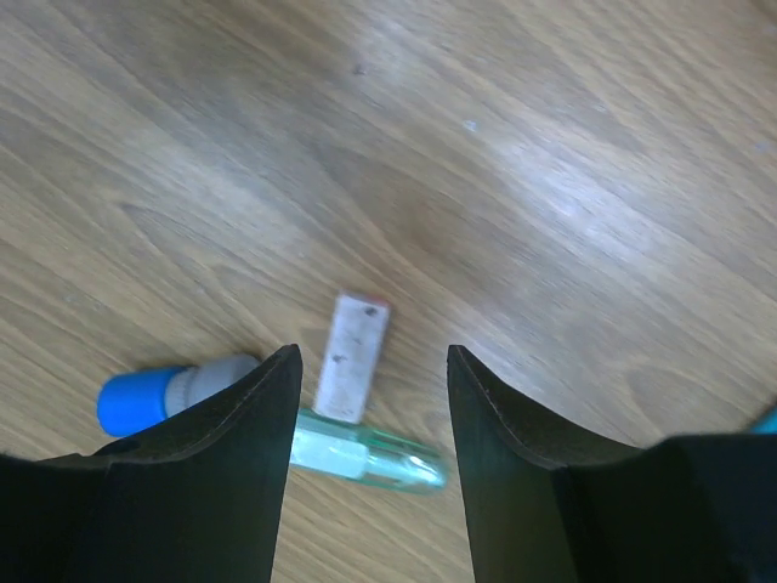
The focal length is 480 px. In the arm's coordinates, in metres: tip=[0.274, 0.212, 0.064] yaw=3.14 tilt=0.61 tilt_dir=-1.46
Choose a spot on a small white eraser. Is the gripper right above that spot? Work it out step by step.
Small white eraser: pixel (359, 321)
Where the gripper would land: (384, 317)
Offset right in the picture ≈ -0.010 m
Offset up in the picture ≈ -0.001 m
Picture right, in the arm's axes = (cos(yaw), sin(yaw)) = (cos(3.14), sin(3.14)) = (-1.000, 0.002)
Picture up, in the arm's axes = (-sin(yaw), cos(yaw)) = (-0.002, -1.000)
Move = offset right × picture right + offset up × picture up = -0.010 × (-1.000, 0.002) + (-0.001) × (-0.002, -1.000) = (0.010, 0.001) m
Target = tip + move = (0.274, 0.212) + (0.010, 0.001) = (0.284, 0.213) m
Distance to move = √(0.010² + 0.001²) = 0.010 m
Lined up (within 0.02 m)? 0.010 < 0.02, so yes
